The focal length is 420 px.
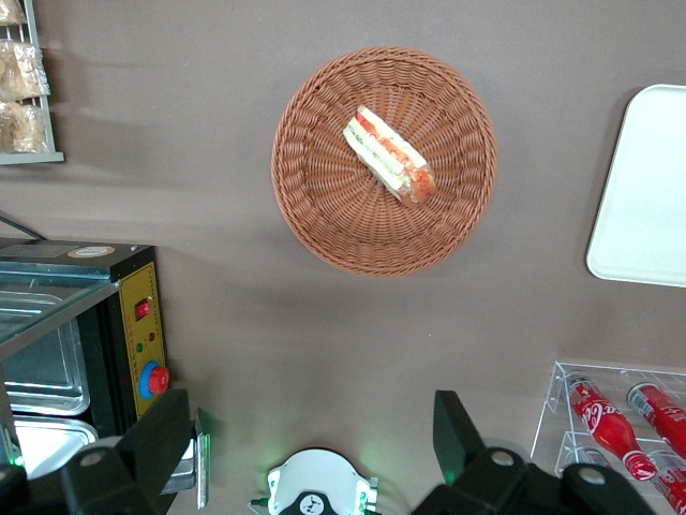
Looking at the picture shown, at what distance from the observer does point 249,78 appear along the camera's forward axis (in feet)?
1.872

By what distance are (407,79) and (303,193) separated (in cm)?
20.4

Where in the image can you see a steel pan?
(63, 333)

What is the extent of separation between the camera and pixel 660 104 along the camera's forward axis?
1.764 ft

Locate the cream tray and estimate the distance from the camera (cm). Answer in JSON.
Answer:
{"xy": [643, 193], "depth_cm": 57.3}

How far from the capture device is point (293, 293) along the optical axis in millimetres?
661

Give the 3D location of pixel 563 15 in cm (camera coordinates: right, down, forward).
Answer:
(27.3, -31.1, 52.0)

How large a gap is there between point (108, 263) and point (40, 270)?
0.312 feet

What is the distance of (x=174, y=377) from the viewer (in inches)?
28.52

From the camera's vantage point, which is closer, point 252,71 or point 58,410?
point 252,71

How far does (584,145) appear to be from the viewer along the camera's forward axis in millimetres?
563

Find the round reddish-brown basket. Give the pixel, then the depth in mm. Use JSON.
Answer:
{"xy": [310, 204], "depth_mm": 597}

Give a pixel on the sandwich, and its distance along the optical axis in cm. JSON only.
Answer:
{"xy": [388, 156], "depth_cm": 48.8}

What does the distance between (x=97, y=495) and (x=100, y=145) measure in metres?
0.650

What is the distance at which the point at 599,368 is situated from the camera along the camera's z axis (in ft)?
2.156

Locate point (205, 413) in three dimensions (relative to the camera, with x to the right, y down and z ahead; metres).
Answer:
(-0.252, 0.269, 0.742)

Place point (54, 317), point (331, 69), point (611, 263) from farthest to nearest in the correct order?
point (611, 263)
point (331, 69)
point (54, 317)

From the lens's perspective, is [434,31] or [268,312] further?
[268,312]

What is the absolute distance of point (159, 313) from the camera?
664 millimetres

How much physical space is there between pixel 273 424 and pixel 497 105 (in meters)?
0.626

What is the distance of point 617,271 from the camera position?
607mm
